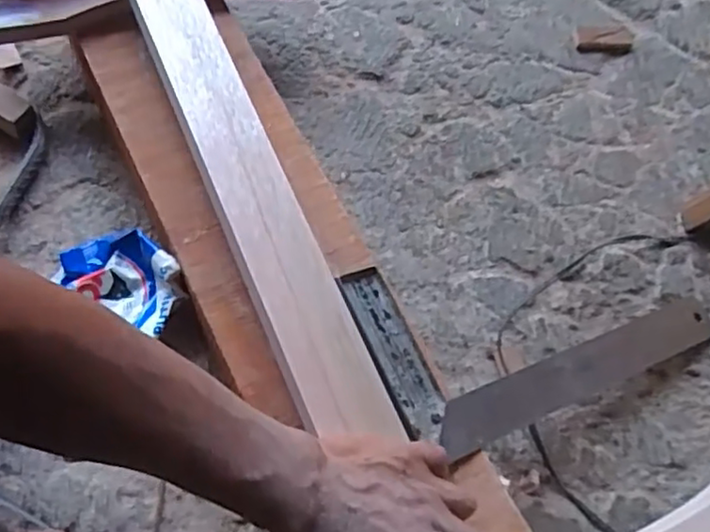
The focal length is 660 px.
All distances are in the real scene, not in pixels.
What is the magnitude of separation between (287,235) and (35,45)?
376 millimetres

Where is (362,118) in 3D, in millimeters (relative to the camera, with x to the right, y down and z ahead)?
(1, -155, 709)

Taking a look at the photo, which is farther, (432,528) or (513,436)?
(513,436)

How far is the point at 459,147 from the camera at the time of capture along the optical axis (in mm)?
725

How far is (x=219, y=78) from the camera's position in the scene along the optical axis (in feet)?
1.790

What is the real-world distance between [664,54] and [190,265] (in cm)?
60.1

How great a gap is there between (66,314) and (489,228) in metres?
0.493

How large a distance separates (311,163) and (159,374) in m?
0.319

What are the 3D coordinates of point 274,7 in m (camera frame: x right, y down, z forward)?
(-0.094, -0.289, 0.725)

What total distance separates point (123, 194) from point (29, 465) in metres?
0.259

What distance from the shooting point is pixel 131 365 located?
0.301m

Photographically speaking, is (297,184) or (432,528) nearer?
(432,528)

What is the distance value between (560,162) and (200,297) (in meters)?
0.413

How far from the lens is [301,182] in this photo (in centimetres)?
59.3

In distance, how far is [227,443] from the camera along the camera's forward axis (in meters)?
0.352

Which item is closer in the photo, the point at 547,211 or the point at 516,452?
the point at 516,452

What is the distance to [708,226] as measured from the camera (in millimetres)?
725

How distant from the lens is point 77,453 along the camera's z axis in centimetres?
32.0

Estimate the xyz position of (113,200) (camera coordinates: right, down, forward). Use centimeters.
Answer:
(-23.4, -6.3, 60.2)

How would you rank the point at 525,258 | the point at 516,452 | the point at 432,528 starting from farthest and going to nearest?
the point at 525,258, the point at 516,452, the point at 432,528

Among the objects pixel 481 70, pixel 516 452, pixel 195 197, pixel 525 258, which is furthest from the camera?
pixel 481 70

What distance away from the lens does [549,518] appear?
0.607m

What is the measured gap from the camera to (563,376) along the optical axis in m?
0.611
